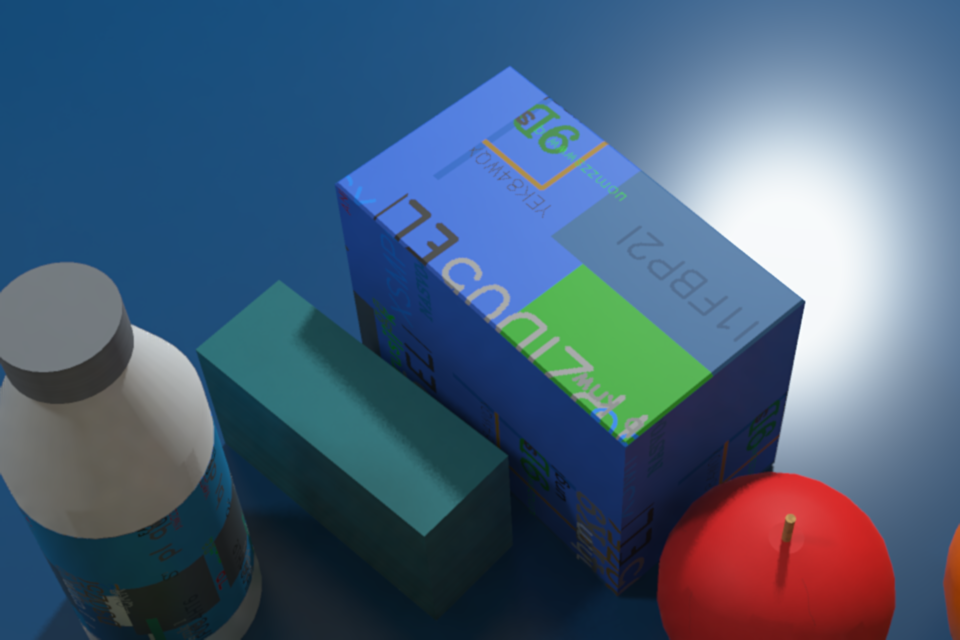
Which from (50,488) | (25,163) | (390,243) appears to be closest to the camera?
(50,488)

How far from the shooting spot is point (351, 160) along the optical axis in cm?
58.3

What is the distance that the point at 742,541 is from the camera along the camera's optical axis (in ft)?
1.41

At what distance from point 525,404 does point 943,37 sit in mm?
248

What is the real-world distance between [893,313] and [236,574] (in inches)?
8.75

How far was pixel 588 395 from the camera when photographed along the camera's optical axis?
425 millimetres

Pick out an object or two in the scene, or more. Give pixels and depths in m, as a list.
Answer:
- bottle [119,465]: 0.395 m
- block [360,447]: 0.458 m

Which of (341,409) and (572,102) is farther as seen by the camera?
(572,102)

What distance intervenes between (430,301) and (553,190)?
4.5cm

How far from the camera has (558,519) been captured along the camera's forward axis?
1.590 ft

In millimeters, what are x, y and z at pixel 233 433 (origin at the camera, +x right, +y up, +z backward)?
(-73, -34, -506)

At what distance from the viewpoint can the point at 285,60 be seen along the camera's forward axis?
0.61 metres

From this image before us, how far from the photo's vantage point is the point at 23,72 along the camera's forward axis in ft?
2.02

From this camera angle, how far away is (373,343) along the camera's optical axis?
0.52 m

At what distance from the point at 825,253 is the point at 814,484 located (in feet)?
0.42

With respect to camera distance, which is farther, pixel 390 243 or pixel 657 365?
pixel 390 243

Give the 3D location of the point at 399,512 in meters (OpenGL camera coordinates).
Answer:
(-0.021, -0.050, -0.446)

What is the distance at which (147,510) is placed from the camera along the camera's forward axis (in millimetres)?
406
